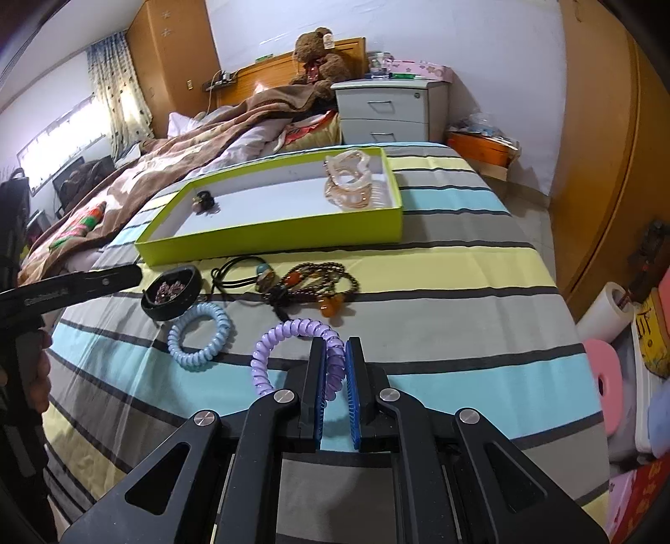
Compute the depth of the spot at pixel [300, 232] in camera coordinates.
about 20.2 cm
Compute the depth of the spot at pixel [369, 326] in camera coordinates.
about 15.7 cm
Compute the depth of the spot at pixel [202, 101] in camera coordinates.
about 161.3 cm
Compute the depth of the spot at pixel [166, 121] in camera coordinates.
about 164.7 cm
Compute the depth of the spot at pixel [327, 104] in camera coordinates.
about 99.5 cm
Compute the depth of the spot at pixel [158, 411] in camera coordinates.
about 12.9 cm
